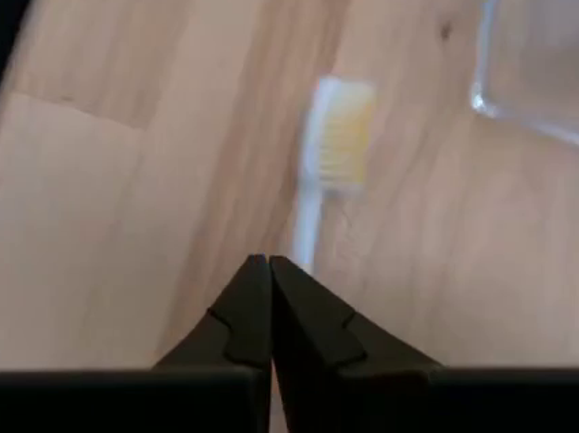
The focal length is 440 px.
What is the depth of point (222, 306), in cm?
7.6
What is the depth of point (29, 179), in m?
0.13
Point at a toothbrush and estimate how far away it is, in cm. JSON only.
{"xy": [345, 99], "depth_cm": 12.3}
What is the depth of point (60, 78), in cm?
12.9
